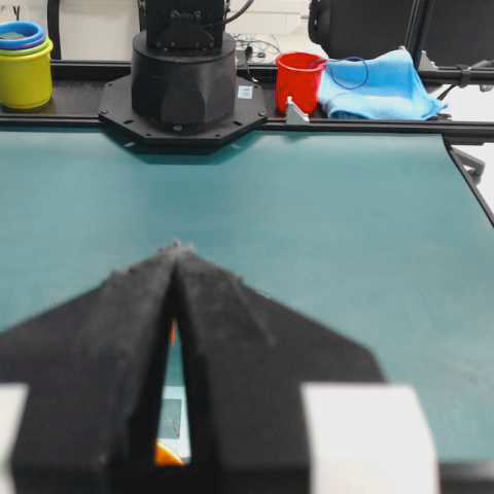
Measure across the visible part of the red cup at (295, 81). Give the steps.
Actual size ≈ 4.6 cm
Edge pixels: (277, 80), (319, 84)
Size in pixels = √((319 - 277)² + (84 - 80)²) = 42 px
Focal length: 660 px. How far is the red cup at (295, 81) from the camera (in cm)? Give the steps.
Distance = focal length · actual size / size in pixels = 660 · 4.6 / 42 = 72.3 cm
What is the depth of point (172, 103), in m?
0.637
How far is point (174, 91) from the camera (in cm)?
62.7
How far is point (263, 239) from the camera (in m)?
0.541
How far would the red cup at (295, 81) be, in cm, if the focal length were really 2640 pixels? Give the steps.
Distance = focal length · actual size / size in pixels = 2640 · 4.6 / 42 = 289.1 cm
